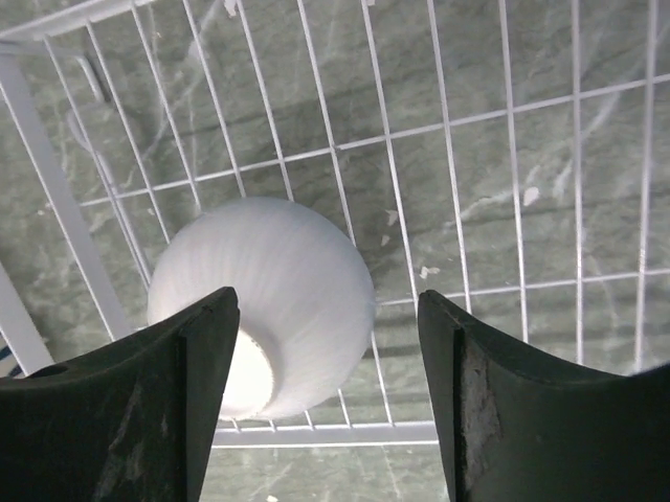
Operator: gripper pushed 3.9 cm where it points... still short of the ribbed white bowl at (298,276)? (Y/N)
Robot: N
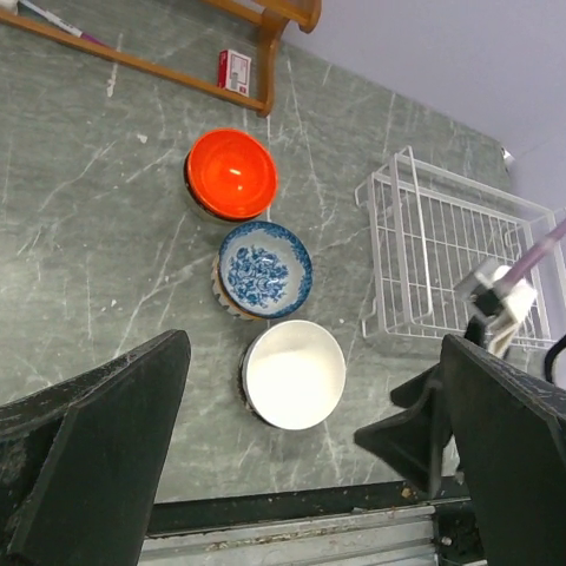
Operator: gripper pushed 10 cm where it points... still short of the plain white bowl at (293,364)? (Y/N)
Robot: Y
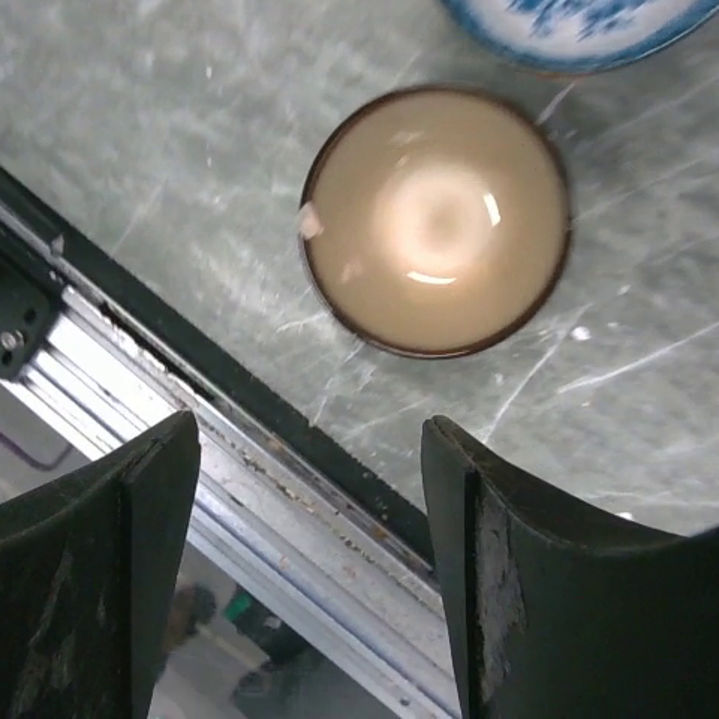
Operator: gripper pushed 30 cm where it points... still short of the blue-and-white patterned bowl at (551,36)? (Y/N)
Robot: N
